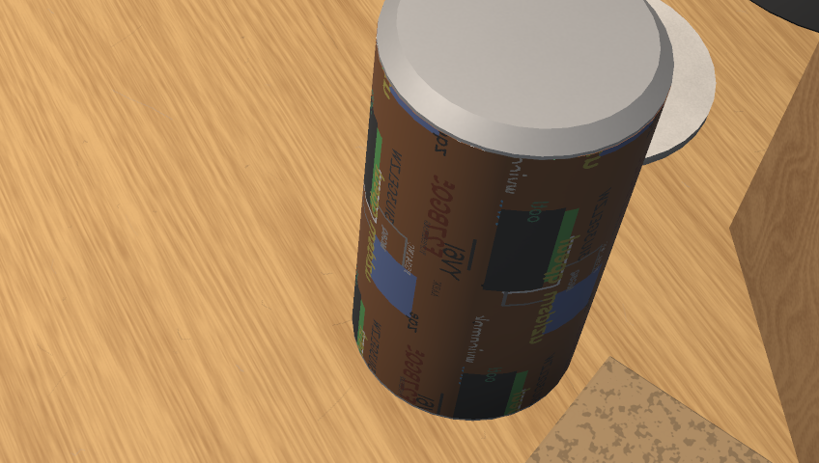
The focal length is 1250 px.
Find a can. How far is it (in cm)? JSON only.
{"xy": [497, 189], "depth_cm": 26.5}
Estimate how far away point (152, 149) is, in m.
0.40
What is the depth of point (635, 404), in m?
0.33
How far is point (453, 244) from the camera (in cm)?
28.4
